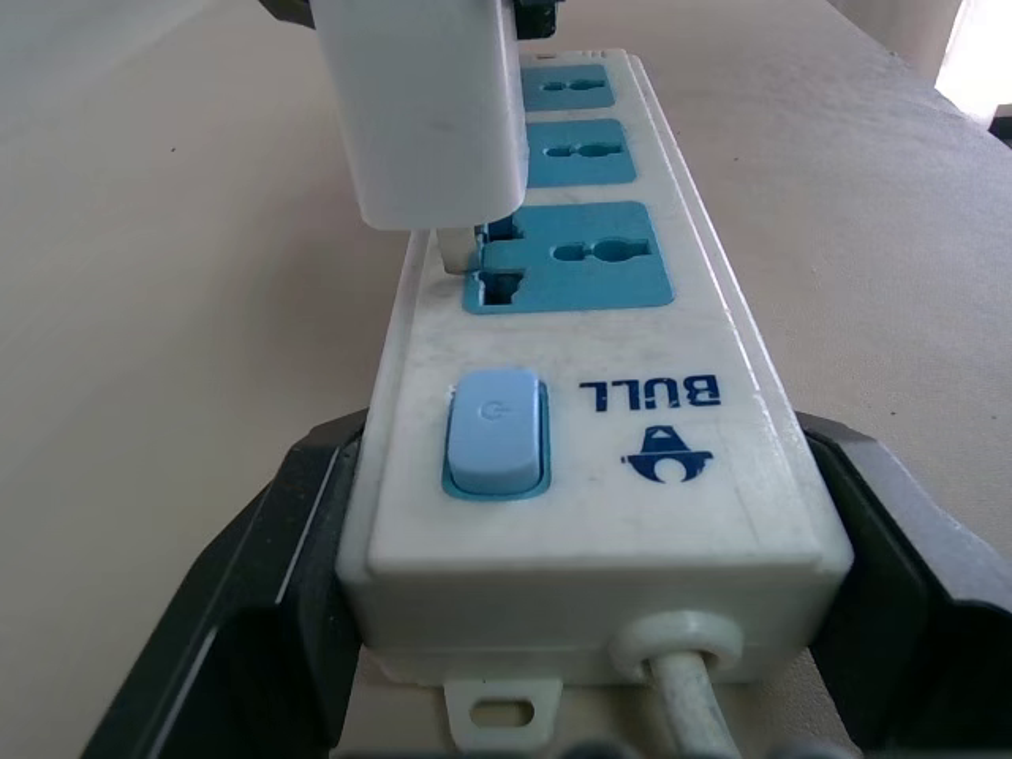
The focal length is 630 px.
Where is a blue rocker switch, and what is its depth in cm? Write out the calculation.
Location: (495, 430)
Opposite edges: (448, 432), (543, 432)
Size in the image = 543 - 448 = 95 px
Physical size: about 1.1 cm
Depth = focal length * physical size / size in the image = 630 * 1.1 / 95 = 7.3 cm
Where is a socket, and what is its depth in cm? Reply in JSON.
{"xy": [571, 255], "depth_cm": 11.0}
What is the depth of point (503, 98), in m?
0.076
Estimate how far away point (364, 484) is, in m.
0.074
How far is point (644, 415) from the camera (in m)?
0.079
